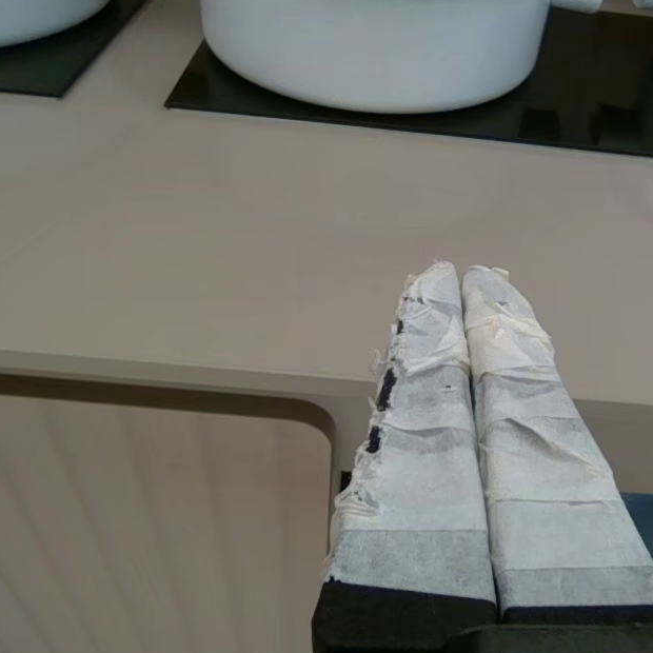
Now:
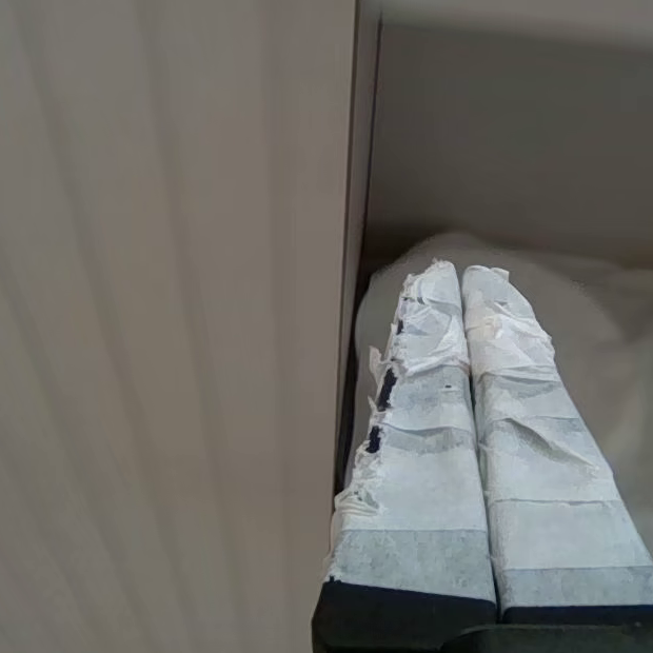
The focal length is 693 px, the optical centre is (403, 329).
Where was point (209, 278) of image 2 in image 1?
[243, 583]
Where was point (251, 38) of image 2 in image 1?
[271, 504]
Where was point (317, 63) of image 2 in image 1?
[308, 513]
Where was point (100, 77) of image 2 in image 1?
[185, 515]
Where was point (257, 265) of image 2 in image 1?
[273, 579]
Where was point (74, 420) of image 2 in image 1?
[150, 638]
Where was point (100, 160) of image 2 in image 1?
[181, 541]
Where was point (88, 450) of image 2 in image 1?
[158, 651]
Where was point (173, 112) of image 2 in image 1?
[225, 526]
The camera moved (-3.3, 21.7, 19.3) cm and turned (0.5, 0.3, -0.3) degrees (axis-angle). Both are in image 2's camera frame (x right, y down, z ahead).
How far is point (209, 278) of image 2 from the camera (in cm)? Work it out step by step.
In image 1: (243, 583)
Lens distortion: small
With the camera's turn undone = (243, 583) rotated by (-0.5, -0.3, 0.3) degrees = (237, 589)
Shift in y = 589 − 278 = 311 px
Pixels from centre = 589 − 329 = 260 px
Depth = (focal length × move down − pixels from centre × move ahead) ÷ shift = (693 × 21.7 − 260 × 19.3) ÷ 311 = (15038.1 − 5018) ÷ 311 = 10020.1 ÷ 311 = 32.2 cm
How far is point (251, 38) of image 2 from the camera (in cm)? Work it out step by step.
In image 1: (271, 504)
Lens distortion: small
With the camera's turn undone = (271, 504) rotated by (-0.5, -0.3, 0.3) degrees = (266, 510)
Shift in y = 510 − 38 = 472 px
Pixels from centre = 510 − 329 = 181 px
Depth = (focal length × move down − pixels from centre × move ahead) ÷ shift = (693 × 21.7 − 181 × 19.3) ÷ 472 = (15038.1 − 3493.3) ÷ 472 = 11544.8 ÷ 472 = 24.5 cm
